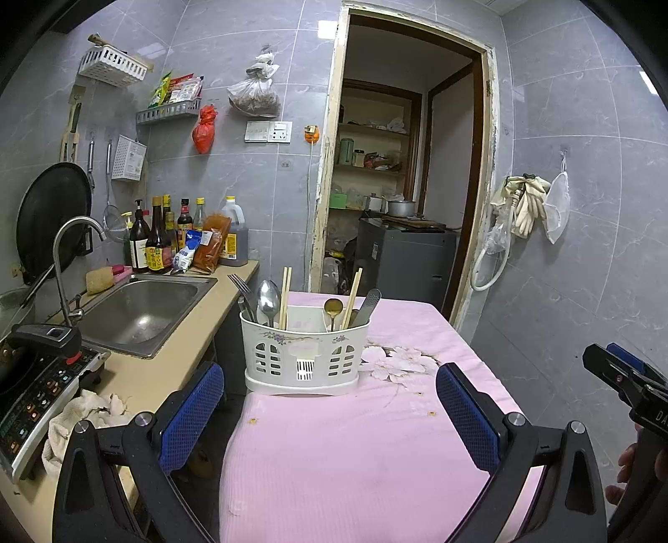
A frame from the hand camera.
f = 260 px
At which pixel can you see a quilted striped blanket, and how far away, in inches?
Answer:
Not in frame.
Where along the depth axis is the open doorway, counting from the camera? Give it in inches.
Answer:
81.6 in.
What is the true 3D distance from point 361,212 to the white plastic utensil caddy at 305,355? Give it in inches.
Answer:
79.7 in.
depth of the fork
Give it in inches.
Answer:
14.0 in.
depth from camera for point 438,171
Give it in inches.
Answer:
66.1 in.
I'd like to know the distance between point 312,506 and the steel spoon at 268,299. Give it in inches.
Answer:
11.5 in.
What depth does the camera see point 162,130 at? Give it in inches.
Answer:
28.7 in.
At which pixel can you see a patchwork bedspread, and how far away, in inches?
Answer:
Not found.
